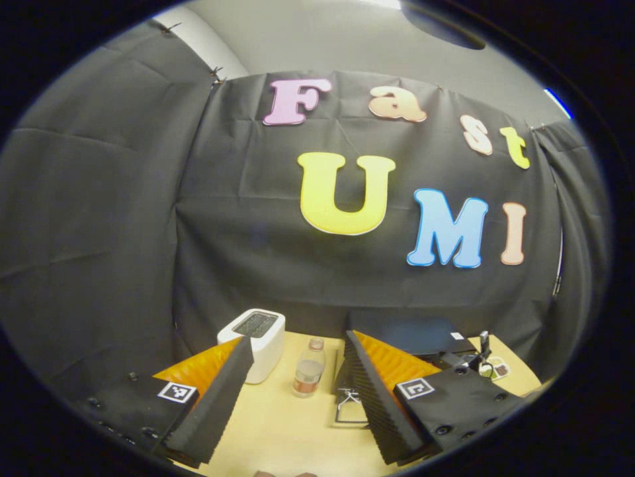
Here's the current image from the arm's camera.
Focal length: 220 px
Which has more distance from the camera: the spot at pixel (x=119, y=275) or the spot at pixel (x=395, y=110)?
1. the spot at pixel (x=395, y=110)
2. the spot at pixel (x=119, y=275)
1
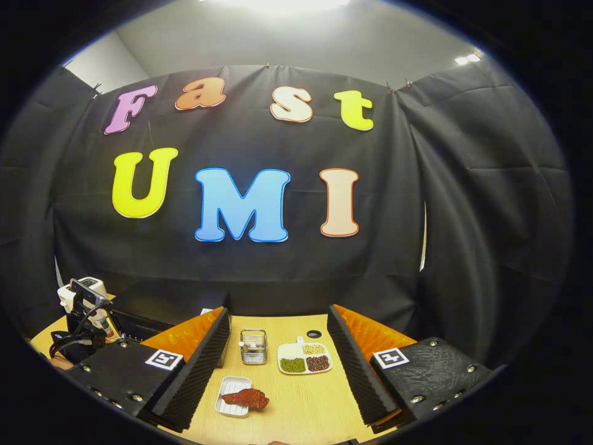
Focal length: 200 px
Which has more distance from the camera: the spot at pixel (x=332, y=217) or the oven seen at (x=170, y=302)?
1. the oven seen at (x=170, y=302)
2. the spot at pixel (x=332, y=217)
2
